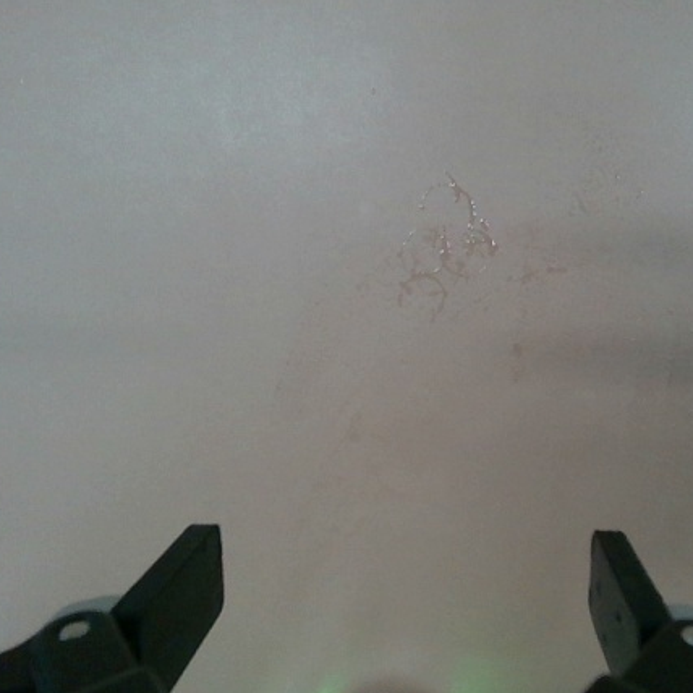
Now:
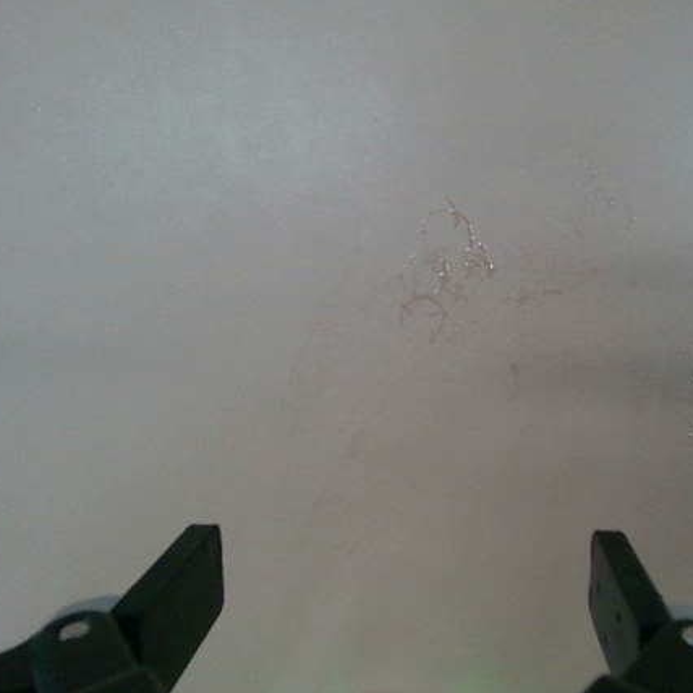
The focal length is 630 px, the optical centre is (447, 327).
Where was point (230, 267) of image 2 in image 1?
[224, 246]
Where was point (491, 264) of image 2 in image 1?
[493, 241]
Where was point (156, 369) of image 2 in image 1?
[149, 351]
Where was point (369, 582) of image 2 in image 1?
[370, 564]
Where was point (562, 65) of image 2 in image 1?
[568, 31]
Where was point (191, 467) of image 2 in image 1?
[188, 450]
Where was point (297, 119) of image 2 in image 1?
[290, 89]
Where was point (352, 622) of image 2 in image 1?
[353, 605]
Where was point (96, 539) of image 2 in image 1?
[93, 523]
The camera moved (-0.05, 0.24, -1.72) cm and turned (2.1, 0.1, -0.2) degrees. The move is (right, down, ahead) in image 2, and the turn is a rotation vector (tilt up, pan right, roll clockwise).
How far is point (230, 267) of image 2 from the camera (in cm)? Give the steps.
Match in image 1: (224, 246)
Lens distortion: small
Without the rotation = (224, 246) rotated by (-2.1, -0.1, 0.2) degrees = (224, 269)
Parallax in x = 224 − 230 = -6 px, too small to triangulate
Estimated depth ≈ 58.2 cm
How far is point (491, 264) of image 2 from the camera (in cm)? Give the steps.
Match in image 1: (493, 241)
Lens distortion: small
Without the rotation = (493, 241) rotated by (-2.1, -0.1, 0.2) degrees = (492, 265)
Parallax in x = 492 − 491 = 1 px, too small to triangulate
Estimated depth ≈ 57.2 cm
